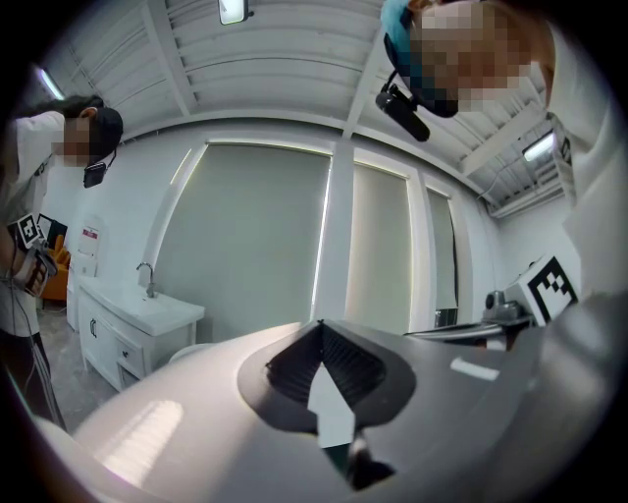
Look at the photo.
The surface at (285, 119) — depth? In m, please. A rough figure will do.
1.3 m
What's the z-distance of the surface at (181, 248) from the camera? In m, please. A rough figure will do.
1.0 m
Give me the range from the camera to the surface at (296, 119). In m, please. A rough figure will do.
1.2 m
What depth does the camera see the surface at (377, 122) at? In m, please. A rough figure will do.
1.2 m
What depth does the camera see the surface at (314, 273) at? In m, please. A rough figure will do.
1.2 m
